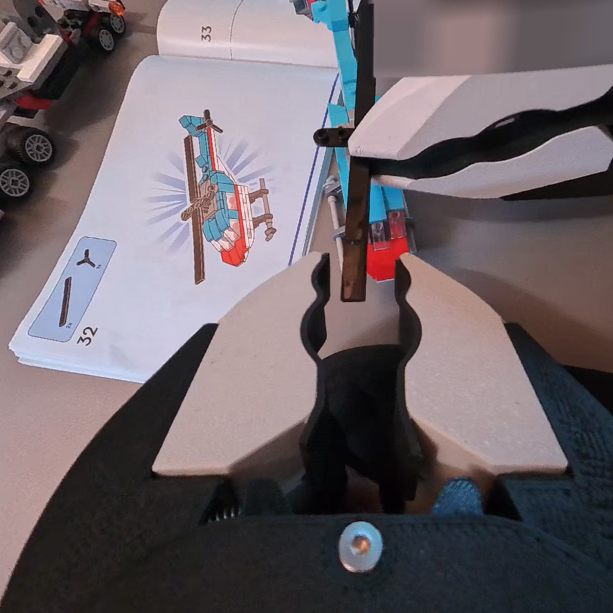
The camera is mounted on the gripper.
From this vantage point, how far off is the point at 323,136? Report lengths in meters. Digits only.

0.144

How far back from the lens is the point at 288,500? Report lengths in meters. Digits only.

0.144

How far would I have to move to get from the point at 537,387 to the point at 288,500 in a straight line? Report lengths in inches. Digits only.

4.1

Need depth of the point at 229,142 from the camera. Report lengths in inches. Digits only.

8.8

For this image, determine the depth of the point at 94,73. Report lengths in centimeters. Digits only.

26.3

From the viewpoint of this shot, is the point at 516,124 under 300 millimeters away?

yes

